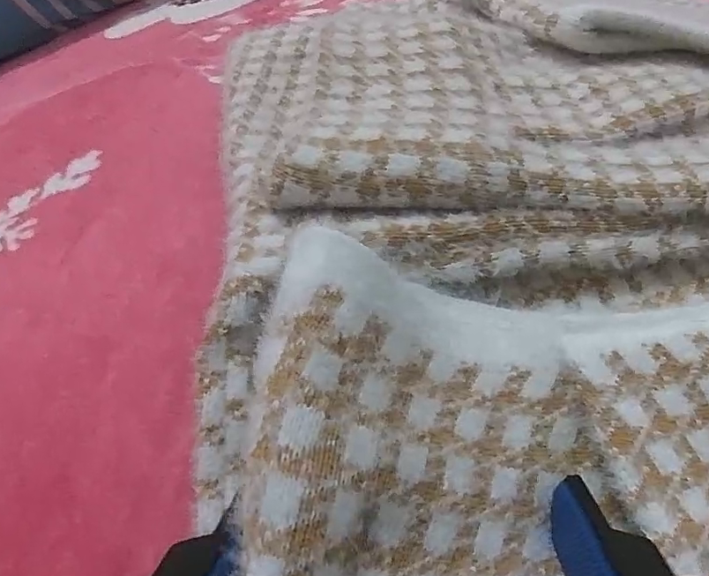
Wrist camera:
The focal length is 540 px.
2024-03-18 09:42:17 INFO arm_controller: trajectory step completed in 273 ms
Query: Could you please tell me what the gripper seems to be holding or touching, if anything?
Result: The gripper's fingertips appear to be touching a soft knitted fabric with a checked pattern.
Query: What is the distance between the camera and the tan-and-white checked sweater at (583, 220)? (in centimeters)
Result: About 14.1 cm
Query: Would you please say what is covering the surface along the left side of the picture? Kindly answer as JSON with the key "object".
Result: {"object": "blanket"}
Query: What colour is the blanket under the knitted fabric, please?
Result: Pink with white markings
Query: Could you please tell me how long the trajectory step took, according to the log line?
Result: The trajectory step took 273 ms.
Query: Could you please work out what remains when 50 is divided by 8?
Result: The remainder is 2, because 8 times 6 is 48.
